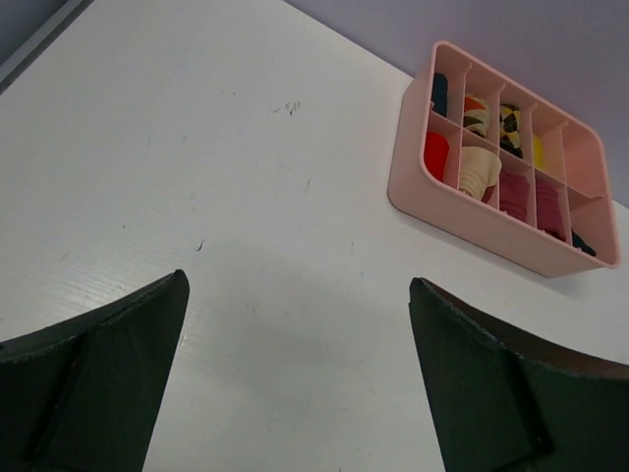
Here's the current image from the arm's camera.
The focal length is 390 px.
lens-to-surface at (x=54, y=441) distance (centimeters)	7.5
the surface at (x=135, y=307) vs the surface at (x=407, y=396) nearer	surface at (x=135, y=307)
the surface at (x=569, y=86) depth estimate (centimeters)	53.8
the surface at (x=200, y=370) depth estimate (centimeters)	33.0
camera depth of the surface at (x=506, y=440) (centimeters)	7.5
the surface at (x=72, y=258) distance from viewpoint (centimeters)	32.3
